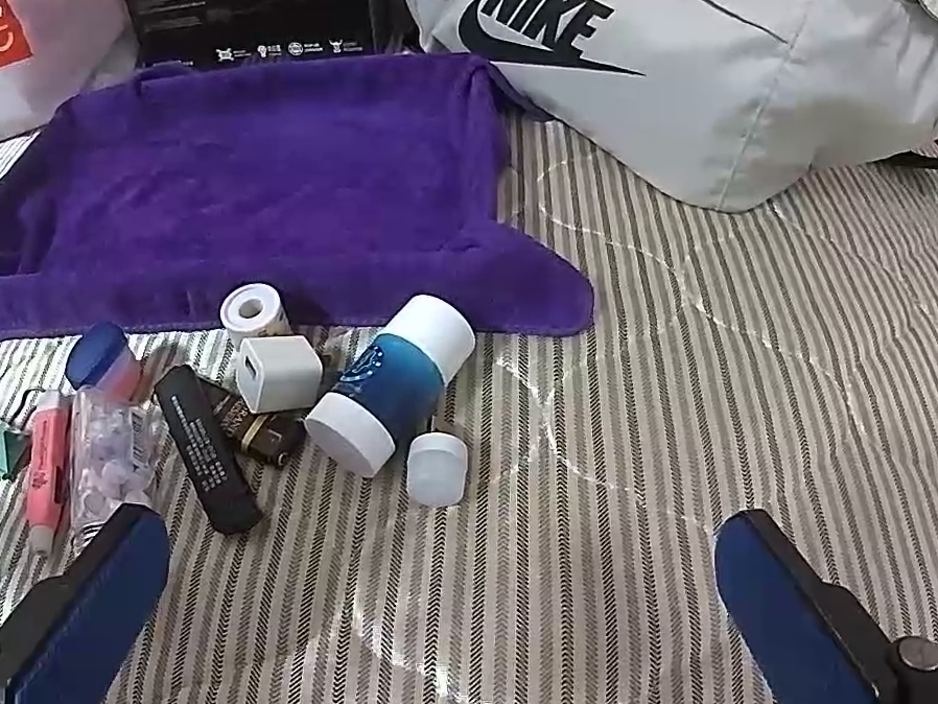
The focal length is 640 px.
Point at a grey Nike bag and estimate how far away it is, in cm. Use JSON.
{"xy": [702, 15], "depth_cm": 28.1}
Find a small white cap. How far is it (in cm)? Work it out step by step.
Position in the image: (436, 469)
Endpoints: (437, 431), (437, 507)
Apparent size = 507 - 431 = 76 px
True size: about 3.0 cm
Distance from the camera = focal length * true size / apparent size = 640 * 3.0 / 76 = 25.3 cm
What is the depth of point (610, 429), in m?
0.27
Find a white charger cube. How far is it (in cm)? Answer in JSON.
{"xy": [279, 375], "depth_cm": 26.1}
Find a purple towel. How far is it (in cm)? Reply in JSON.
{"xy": [242, 203], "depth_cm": 37.1}
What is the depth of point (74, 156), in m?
0.42
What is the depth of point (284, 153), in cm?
40.4
